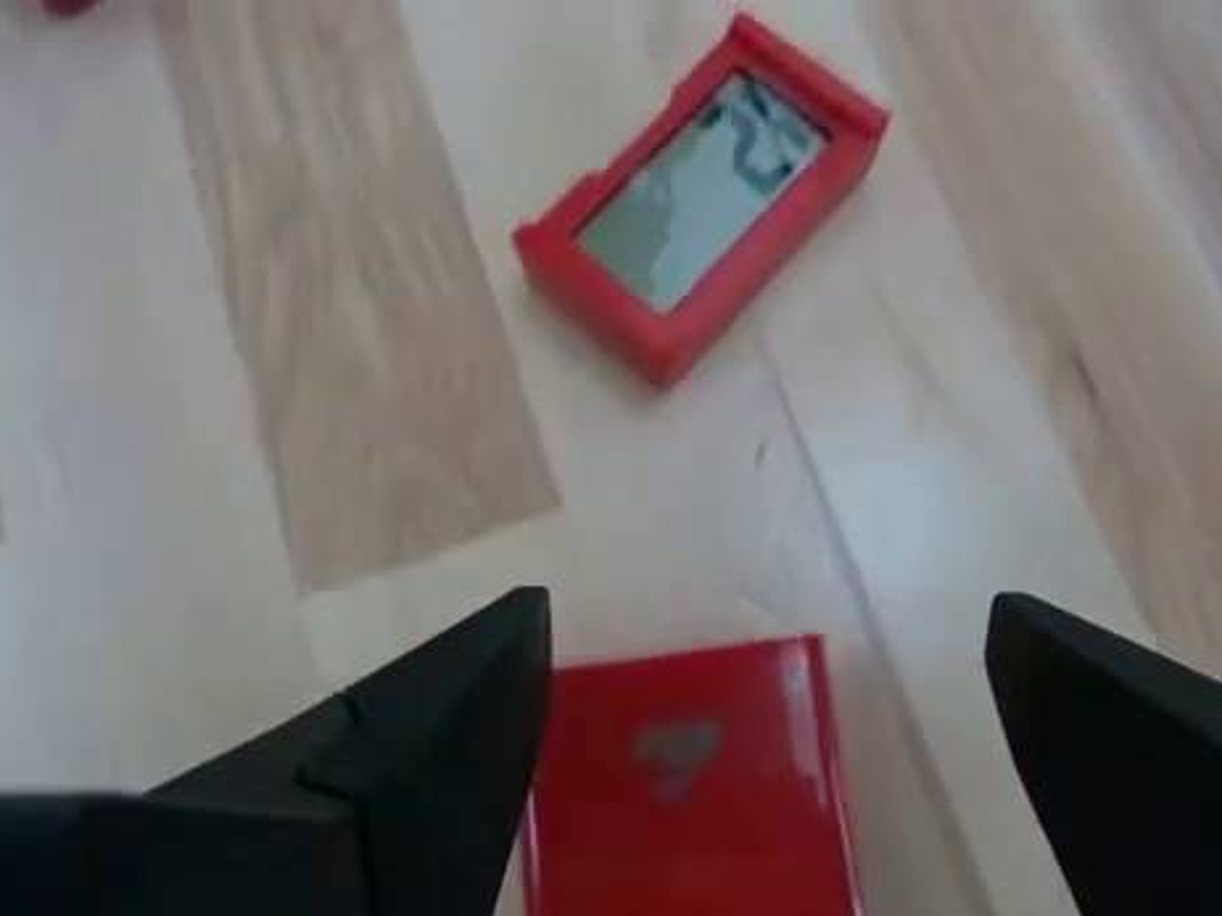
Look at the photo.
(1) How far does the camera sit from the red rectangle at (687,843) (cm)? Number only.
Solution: 12.4
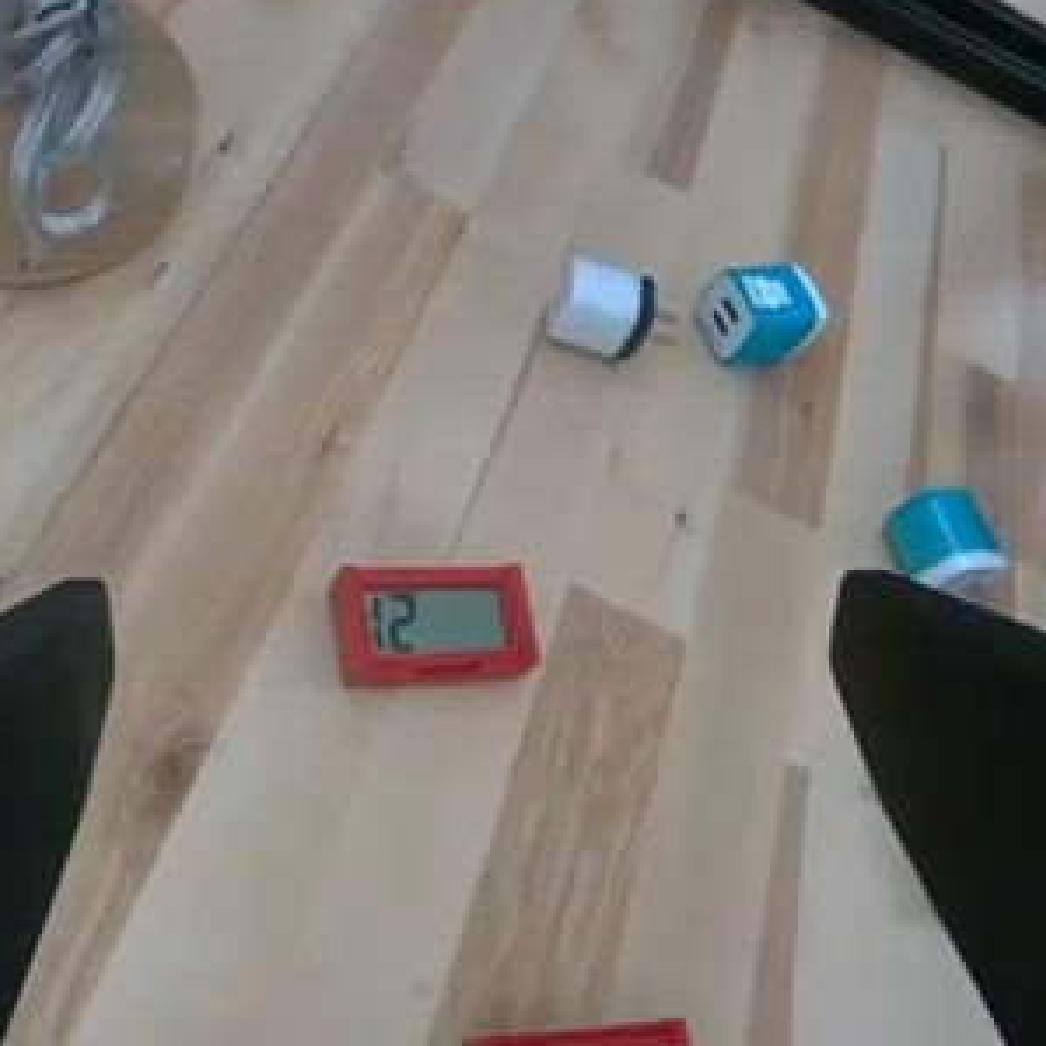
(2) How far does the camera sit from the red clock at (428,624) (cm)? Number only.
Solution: 36.4
